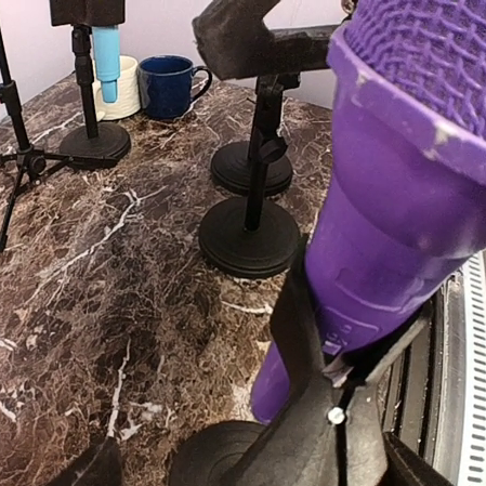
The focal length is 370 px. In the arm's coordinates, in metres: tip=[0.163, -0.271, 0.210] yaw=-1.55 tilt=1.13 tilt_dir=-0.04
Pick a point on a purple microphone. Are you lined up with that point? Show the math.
Purple microphone: at (463, 113)
Going straight down, the gripper lands at: (245, 457)
Error right in the picture ≈ 0.018 m
Error up in the picture ≈ 0.019 m
Picture right, in the arm's axes = (cos(yaw), sin(yaw)) = (cos(-1.55), sin(-1.55)) = (0.021, -1.000)
Picture up, in the arm's axes = (-sin(yaw), cos(yaw)) = (1.000, 0.021)
Move = error right * picture right + error up * picture up = 0.018 * (0.021, -1.000) + 0.019 * (1.000, 0.021) = (0.019, -0.018) m
Goal = tip + move = (0.163, -0.271) + (0.019, -0.018) = (0.182, -0.289) m
Length of the move = sqrt(0.019^2 + (-0.018)^2) = 0.026 m
Lined up (within 0.02 m)? 0.026 >= 0.02, so no
